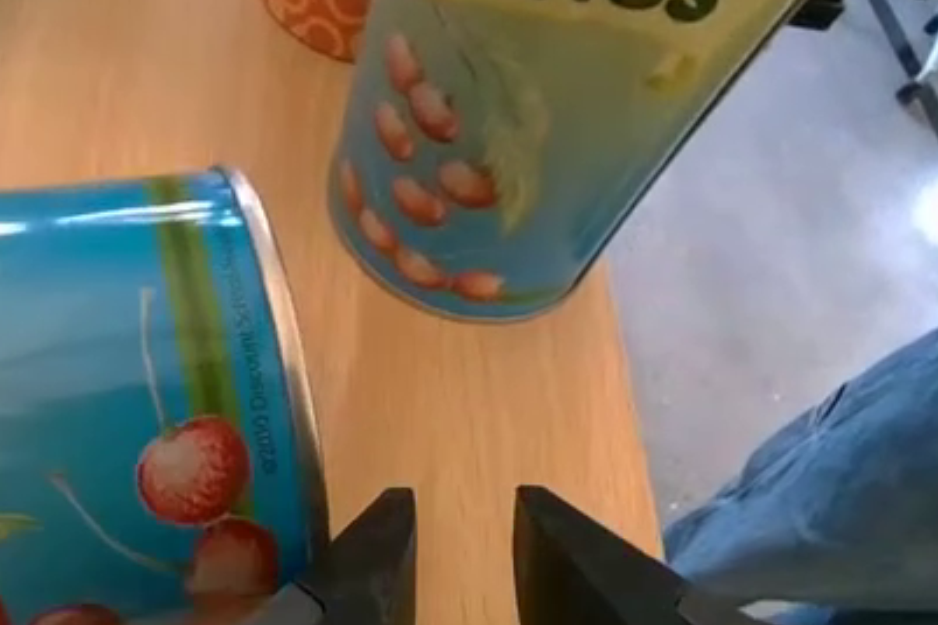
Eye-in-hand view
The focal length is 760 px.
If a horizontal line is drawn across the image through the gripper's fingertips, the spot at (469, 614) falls below it.
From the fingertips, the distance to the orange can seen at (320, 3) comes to 13.4 cm.
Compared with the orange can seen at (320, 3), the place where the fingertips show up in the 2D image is lower.
